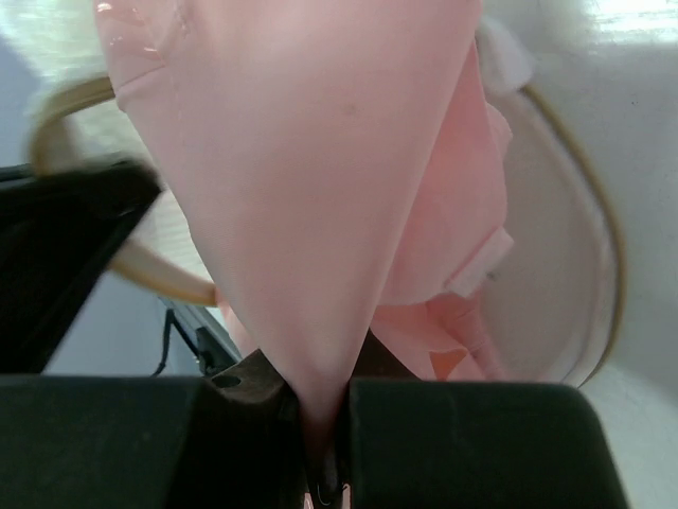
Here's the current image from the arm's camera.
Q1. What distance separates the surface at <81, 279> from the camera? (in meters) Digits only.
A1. 0.122

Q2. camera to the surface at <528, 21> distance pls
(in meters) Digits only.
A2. 0.128

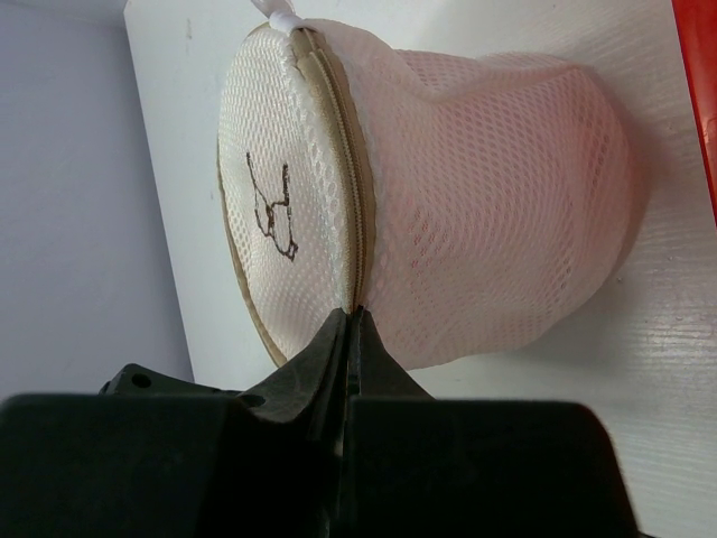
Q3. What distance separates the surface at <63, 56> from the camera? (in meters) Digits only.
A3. 0.745

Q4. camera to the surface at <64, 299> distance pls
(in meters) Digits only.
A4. 0.690

